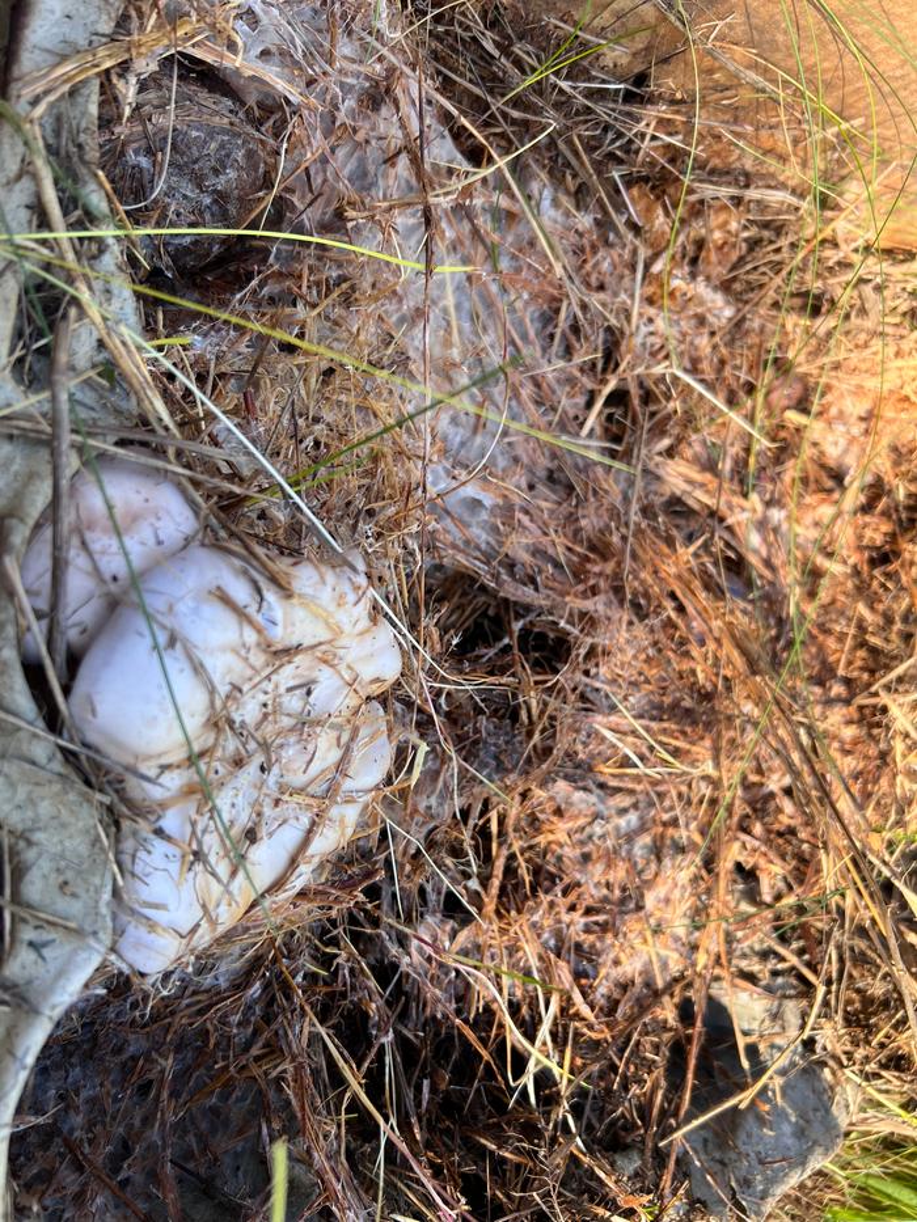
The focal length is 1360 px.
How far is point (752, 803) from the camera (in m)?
0.345
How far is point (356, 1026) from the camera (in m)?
0.318
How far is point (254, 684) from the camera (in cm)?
24.1
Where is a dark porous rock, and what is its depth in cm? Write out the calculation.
Position in the image: (767, 1121)
Edges: (751, 1221), (767, 998)
Size in pixels = sqrt((767 - 751)^2 + (1221 - 998)^2) = 224 px
True size: about 5.5 cm
Depth = focal length * true size / size in pixels = 1360 * 5.5 / 224 = 33.4 cm
